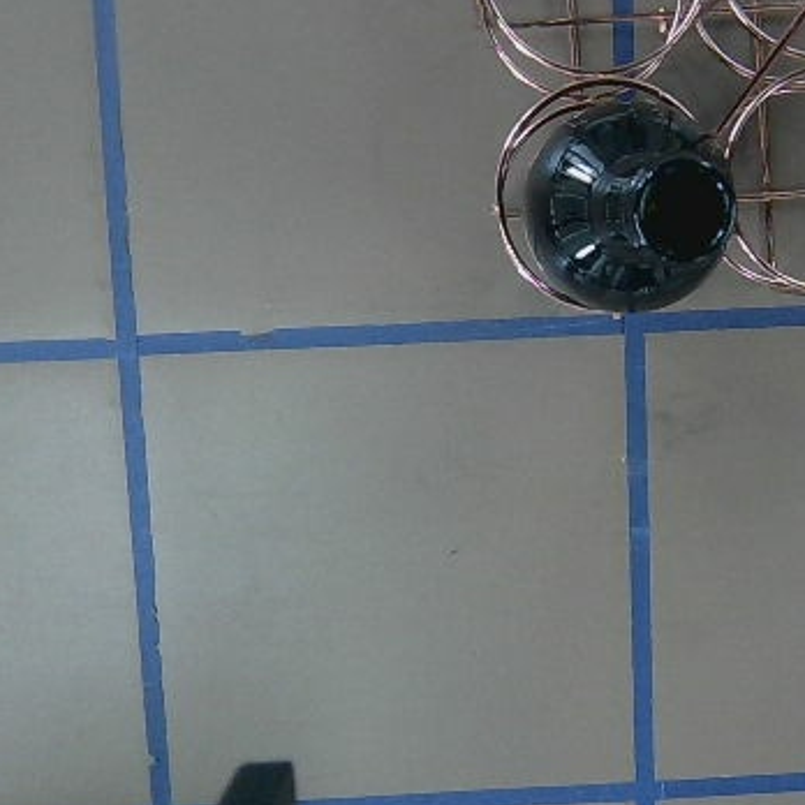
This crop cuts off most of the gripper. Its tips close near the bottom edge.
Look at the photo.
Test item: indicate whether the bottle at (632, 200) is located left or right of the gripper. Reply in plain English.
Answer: Aligning the TCP with the bottle at (632, 200) requires a shift to the right.
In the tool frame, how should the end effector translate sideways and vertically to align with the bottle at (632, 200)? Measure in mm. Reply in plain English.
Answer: The sideways and vertical offset from the gripper's axis to the bottle at (632, 200) is 11 millimeters to the right and 94 millimeters up.
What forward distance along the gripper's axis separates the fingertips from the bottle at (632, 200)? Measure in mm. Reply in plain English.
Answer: The fingertips would draw level with the bottle at (632, 200) after a forward move of 116 millimeters.
